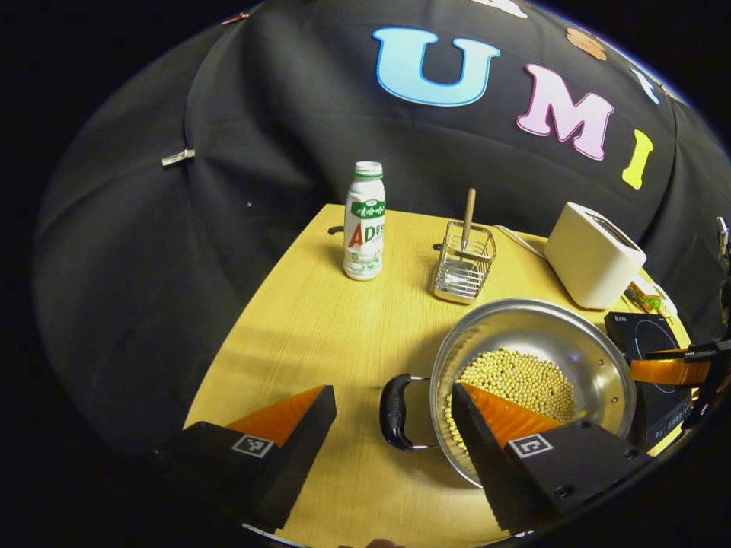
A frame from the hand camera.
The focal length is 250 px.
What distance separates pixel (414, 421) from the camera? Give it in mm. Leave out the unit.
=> 207
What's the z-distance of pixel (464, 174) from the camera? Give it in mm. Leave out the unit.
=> 582
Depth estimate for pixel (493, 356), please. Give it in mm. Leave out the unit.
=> 264
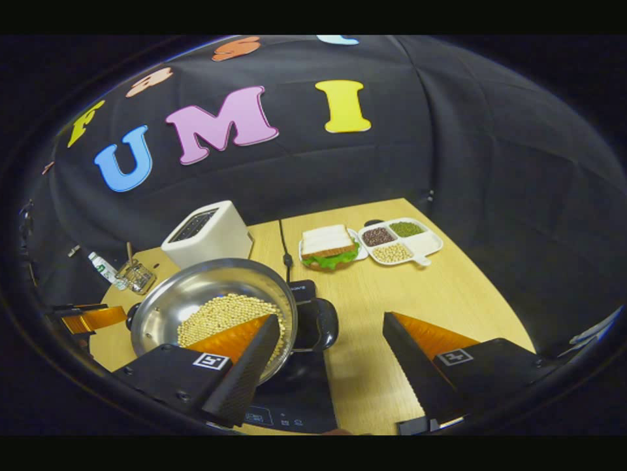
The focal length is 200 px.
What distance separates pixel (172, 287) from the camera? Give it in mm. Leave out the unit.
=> 246
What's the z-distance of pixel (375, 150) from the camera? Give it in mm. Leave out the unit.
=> 624
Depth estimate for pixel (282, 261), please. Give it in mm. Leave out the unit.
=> 414
